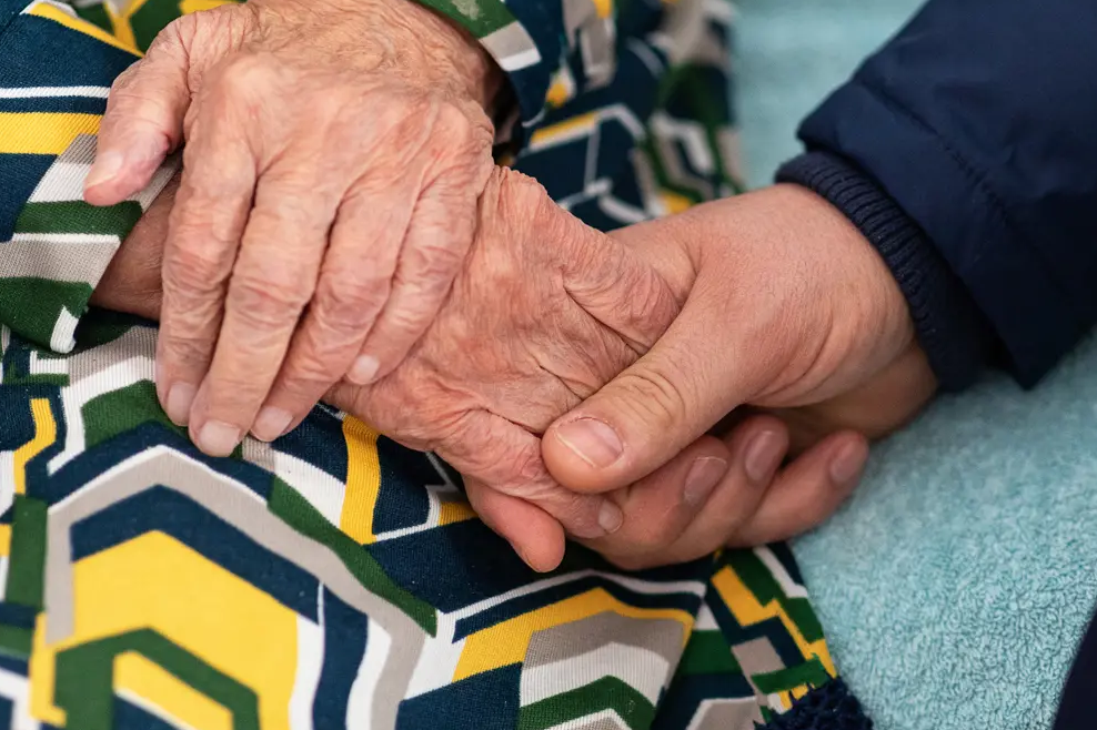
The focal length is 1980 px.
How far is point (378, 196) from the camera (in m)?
0.538
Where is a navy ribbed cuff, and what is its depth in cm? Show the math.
Position in the image: (908, 266)
Endpoints: (816, 152), (983, 367)
Apparent size = √((983 − 816)² + (367 − 152)²) = 272 px
Actual size ≈ 8.5 cm
Distance from the camera = focal length × actual size ÷ apparent size = 1980 × 8.5 ÷ 272 = 61.9 cm
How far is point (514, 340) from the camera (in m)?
0.573
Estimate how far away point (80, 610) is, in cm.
49.8
